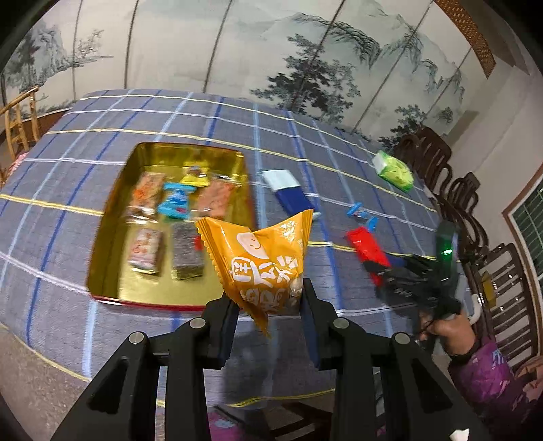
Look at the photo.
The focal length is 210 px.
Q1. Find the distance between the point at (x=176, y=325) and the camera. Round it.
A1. 19 cm.

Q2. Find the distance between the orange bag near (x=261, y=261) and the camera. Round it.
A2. 9 cm.

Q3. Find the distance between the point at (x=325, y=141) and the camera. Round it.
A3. 56 cm.

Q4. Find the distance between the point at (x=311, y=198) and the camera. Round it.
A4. 38 cm.

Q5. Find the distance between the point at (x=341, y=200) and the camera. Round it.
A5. 41 cm.

